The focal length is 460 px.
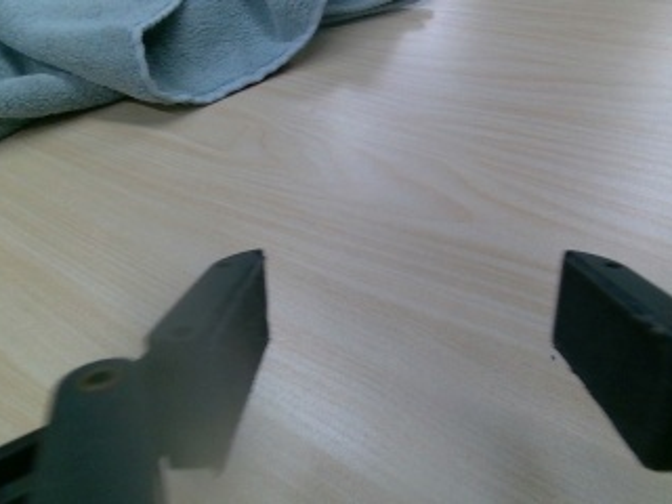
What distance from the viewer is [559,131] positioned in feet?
0.68

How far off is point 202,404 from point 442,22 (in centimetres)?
30.9

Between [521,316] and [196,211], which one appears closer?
[521,316]

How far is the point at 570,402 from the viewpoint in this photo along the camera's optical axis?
0.414 ft

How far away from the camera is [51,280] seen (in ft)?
0.62

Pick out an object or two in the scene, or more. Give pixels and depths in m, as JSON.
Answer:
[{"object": "towel", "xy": [85, 53], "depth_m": 0.253}]

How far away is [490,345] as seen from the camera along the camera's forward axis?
14.2cm

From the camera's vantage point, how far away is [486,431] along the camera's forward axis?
125 millimetres

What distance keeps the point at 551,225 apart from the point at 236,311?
0.448 ft

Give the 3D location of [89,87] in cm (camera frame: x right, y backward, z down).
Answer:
(-14.0, -27.0, -9.4)

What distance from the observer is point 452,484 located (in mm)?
117

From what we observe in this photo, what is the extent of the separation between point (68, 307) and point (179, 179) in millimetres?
76

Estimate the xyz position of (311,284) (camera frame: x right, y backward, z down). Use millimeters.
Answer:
(-8, -169, 12)

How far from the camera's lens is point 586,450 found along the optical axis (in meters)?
0.12

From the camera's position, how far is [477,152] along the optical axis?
0.21m

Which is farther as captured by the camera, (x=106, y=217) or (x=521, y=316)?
(x=106, y=217)

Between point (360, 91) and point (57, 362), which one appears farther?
point (360, 91)

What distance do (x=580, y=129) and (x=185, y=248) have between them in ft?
0.61
